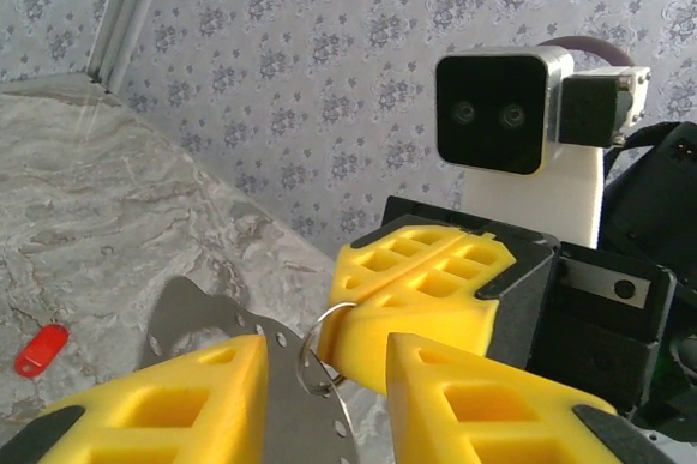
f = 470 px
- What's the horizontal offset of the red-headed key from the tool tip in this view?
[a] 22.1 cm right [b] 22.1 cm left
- [b]
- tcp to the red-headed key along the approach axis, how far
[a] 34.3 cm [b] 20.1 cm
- [b]
